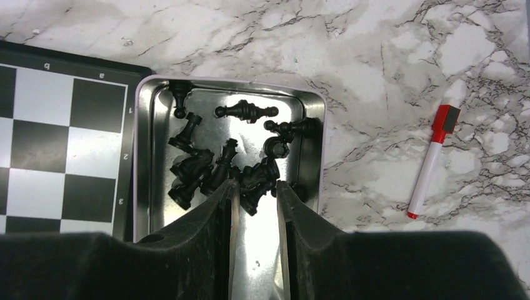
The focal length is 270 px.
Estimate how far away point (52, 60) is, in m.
0.170
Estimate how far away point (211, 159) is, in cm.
20.5
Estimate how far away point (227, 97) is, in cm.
20.4
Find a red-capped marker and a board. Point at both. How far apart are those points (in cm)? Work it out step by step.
Red-capped marker: at (447, 112), depth ≈ 23.2 cm
Board: at (67, 92), depth ≈ 17.3 cm
Difference across the image ≈ 28.5 cm
Depth difference = 23.2 − 17.3 = 5.9 cm
Straight-line distance = √(difference across the image² + depth difference²) = √(28.5² + 5.9²) = 29.1 cm
